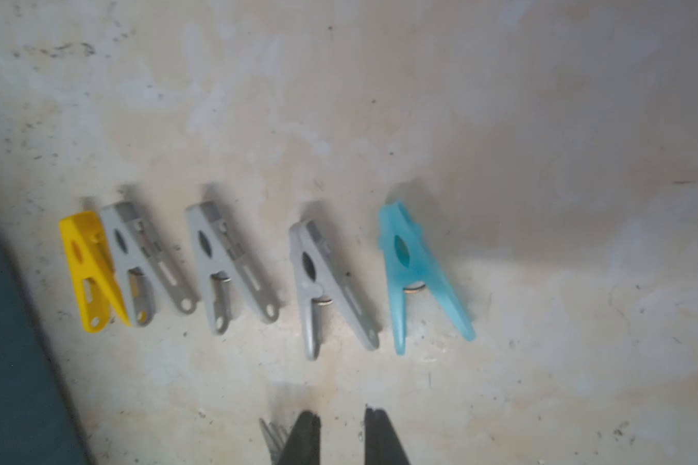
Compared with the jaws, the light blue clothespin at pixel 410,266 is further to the right in the image.
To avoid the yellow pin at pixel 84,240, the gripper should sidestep right.
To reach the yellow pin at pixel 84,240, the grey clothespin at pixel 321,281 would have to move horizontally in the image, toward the left.
